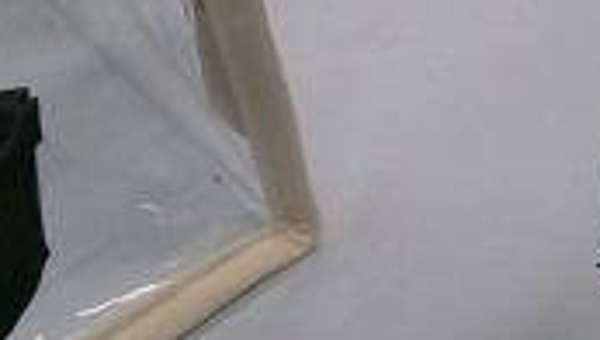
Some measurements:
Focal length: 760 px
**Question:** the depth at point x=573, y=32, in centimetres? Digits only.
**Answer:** 22.4

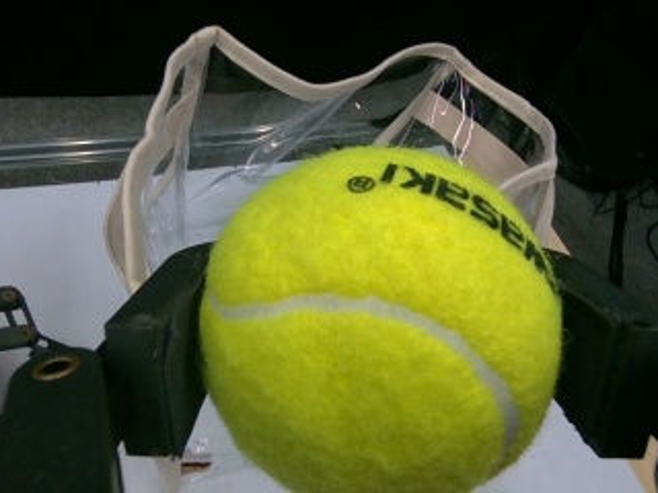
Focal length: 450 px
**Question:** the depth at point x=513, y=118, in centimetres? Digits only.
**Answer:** 34.3

